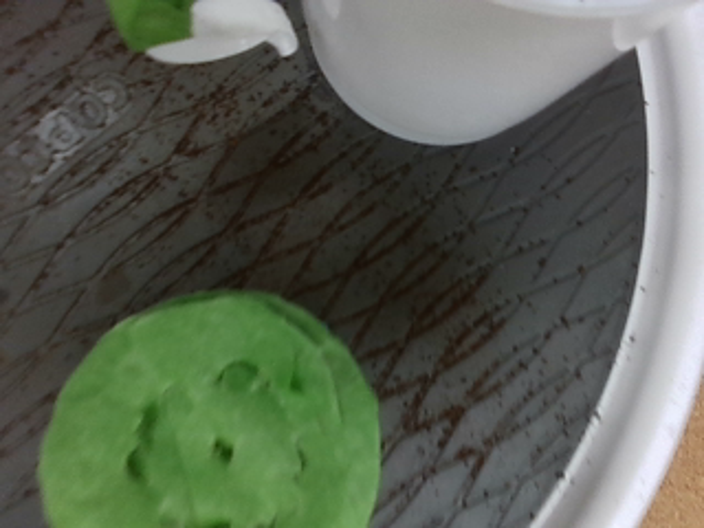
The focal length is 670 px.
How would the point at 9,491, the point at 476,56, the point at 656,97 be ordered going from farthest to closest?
1. the point at 656,97
2. the point at 9,491
3. the point at 476,56

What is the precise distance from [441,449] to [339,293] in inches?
1.65

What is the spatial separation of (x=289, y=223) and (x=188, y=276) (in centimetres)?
2.5

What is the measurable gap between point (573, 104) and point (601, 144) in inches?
0.46

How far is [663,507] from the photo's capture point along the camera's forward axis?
339mm

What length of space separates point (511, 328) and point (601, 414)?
0.092ft

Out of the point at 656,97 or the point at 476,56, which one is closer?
the point at 476,56

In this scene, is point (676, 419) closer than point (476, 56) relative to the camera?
No

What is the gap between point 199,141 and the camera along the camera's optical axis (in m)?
0.15

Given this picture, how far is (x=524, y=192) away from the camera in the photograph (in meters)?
0.16

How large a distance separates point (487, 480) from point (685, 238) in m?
0.07

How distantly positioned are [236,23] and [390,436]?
0.09 metres

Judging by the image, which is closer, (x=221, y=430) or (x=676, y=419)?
(x=221, y=430)

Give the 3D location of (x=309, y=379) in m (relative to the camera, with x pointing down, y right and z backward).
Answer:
(0.019, -0.009, -0.113)

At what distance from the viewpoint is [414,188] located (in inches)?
6.22

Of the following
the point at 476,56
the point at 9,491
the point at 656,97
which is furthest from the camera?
the point at 656,97

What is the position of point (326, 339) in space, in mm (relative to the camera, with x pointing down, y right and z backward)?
(13, -6, -113)

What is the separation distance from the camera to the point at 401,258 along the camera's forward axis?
0.16 metres

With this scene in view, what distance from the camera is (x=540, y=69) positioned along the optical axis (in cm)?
10.4

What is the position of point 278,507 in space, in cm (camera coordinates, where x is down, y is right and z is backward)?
(4.1, -1.4, -11.3)

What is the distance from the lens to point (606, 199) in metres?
0.16

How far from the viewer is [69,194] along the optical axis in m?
0.15

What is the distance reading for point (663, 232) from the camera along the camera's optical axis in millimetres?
158
